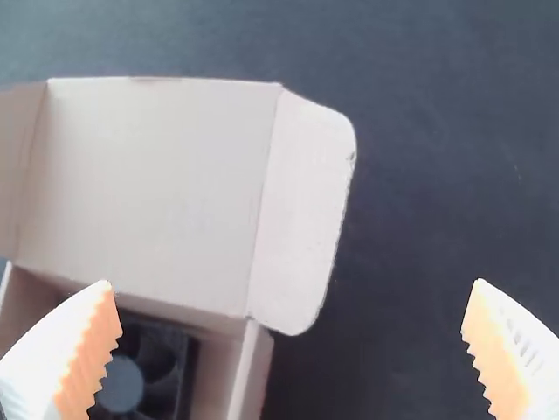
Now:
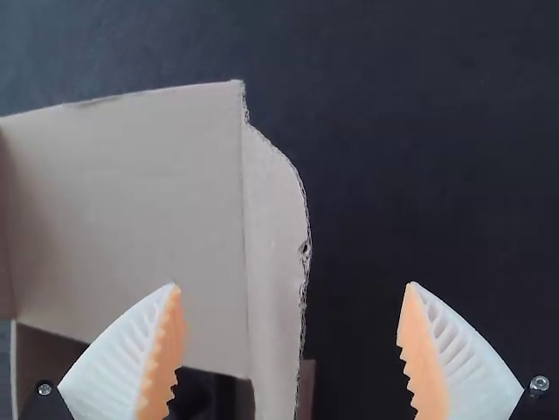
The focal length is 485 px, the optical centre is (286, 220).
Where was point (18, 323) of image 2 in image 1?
[14, 265]
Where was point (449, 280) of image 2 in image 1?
[394, 290]
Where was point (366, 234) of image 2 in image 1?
hidden
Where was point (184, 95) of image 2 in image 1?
[235, 90]
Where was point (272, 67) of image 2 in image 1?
hidden
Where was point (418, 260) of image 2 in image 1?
[370, 271]
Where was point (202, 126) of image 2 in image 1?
[244, 114]
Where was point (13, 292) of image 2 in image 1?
[20, 236]
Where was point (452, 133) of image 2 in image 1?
[406, 178]
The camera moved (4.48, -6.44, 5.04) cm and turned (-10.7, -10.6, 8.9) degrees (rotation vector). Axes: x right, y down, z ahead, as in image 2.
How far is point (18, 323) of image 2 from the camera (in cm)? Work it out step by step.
Match in image 1: (14, 265)
Lens distortion: too large to triangulate
Depth ≈ 25.1 cm
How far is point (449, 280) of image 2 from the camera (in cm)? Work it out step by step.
Match in image 1: (394, 290)
Lens distortion: too large to triangulate
Depth ≈ 26.8 cm
